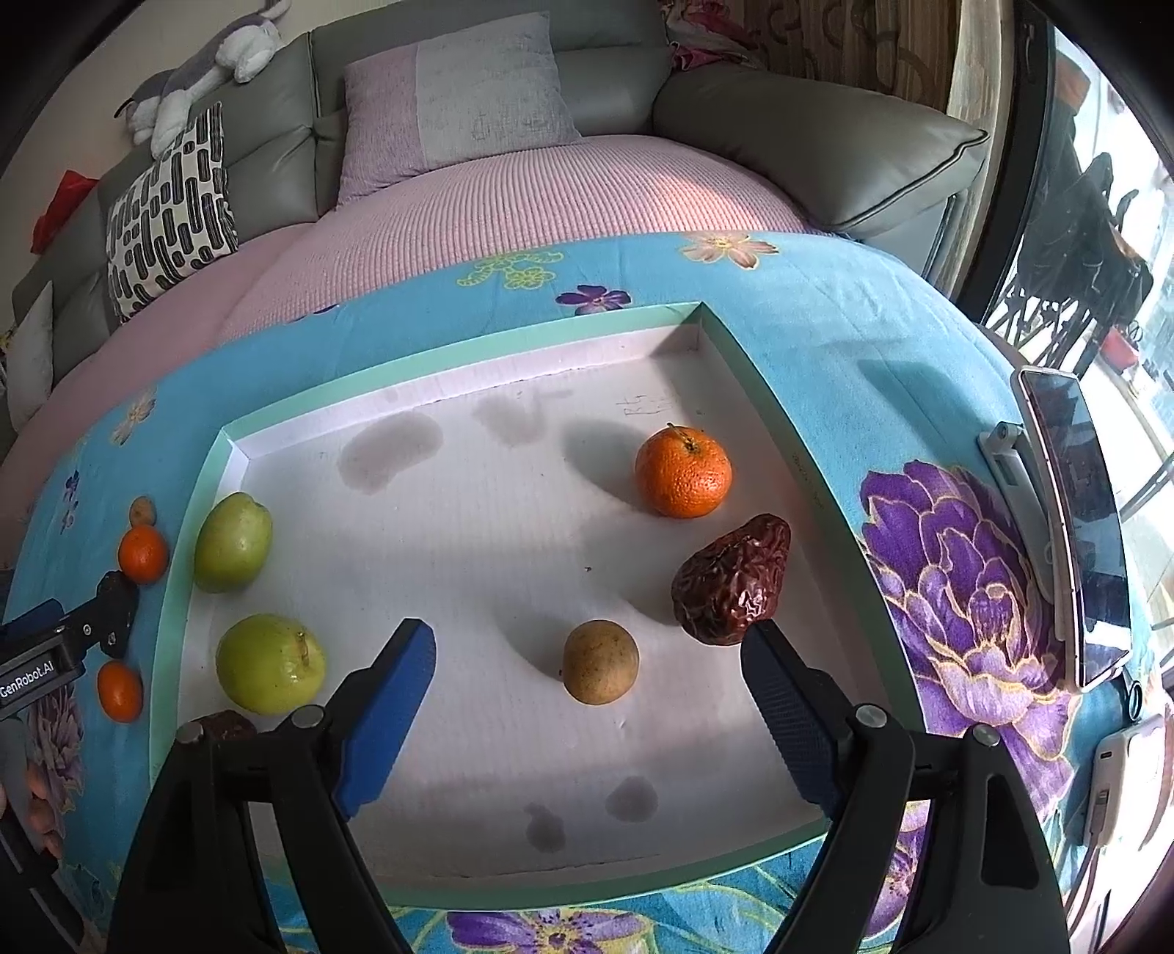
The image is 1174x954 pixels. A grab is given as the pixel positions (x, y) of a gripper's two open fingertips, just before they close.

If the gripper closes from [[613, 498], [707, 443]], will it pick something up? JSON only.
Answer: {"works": true}

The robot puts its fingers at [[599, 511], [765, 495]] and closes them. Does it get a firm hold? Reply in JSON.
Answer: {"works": true}

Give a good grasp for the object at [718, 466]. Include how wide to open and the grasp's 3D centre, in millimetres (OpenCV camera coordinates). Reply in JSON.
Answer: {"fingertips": [[608, 478], [753, 500]], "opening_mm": 60, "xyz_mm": [38, -6, 178]}

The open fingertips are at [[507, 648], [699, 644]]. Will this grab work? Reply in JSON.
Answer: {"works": true}

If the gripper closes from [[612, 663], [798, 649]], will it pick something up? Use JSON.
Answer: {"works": false, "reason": "finger_hits_object"}

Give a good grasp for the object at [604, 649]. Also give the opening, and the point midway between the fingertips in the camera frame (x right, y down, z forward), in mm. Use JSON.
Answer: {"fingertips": [[533, 686], [668, 649]], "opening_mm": 47, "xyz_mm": [6, 55, 144]}

